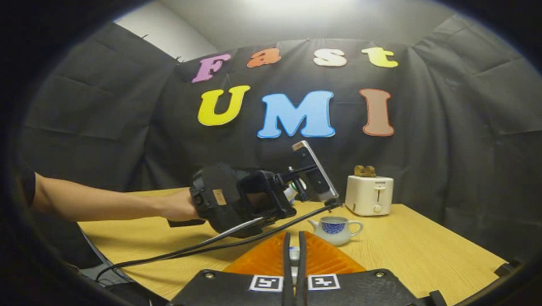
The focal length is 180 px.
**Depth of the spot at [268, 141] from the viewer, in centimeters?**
Close to 82.7 centimeters.

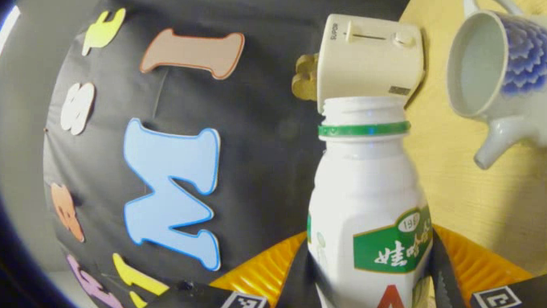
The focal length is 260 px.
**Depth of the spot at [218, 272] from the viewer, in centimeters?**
Close to 58.4 centimeters.

